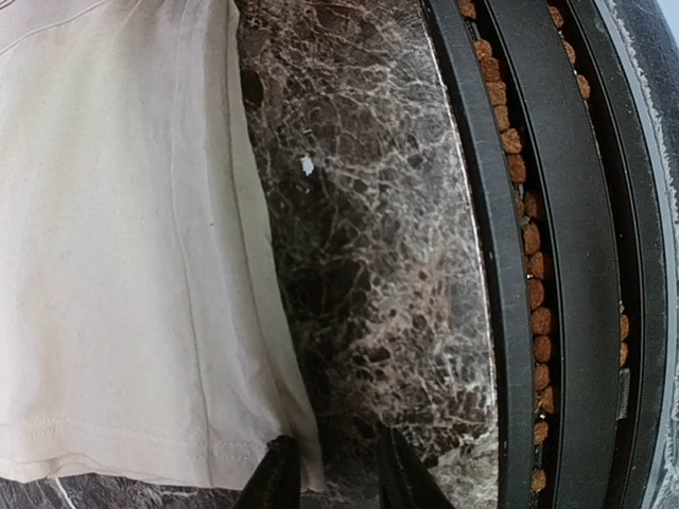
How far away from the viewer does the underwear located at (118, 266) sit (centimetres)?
About 10.7 centimetres
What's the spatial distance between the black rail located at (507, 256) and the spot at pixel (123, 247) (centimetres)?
About 11.6 centimetres
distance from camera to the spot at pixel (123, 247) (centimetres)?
About 10.7 centimetres
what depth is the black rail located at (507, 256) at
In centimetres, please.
About 8.7 centimetres
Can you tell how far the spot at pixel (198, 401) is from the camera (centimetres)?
About 10.3 centimetres
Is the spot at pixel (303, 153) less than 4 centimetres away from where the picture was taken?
No
